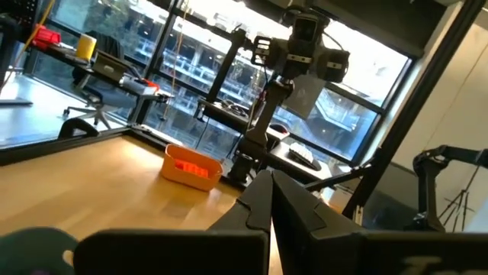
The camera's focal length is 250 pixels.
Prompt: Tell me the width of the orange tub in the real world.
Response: 5.6 inches

